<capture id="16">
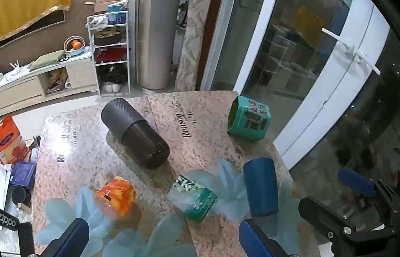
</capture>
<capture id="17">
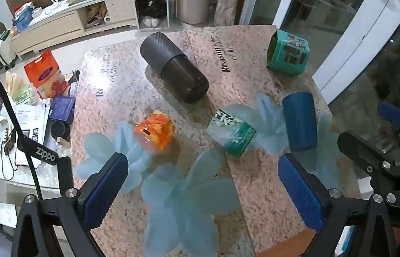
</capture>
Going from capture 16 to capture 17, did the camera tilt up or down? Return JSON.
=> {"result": "down"}
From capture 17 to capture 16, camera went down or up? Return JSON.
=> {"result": "up"}
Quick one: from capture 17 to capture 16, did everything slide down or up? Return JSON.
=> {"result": "down"}
